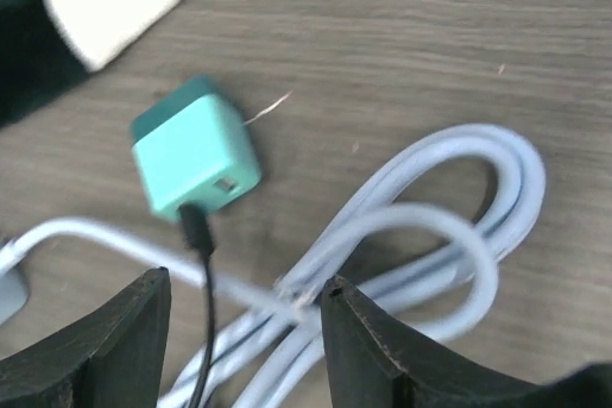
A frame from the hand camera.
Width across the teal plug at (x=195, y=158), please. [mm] Around 45mm
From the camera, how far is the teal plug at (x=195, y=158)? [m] Around 0.193m
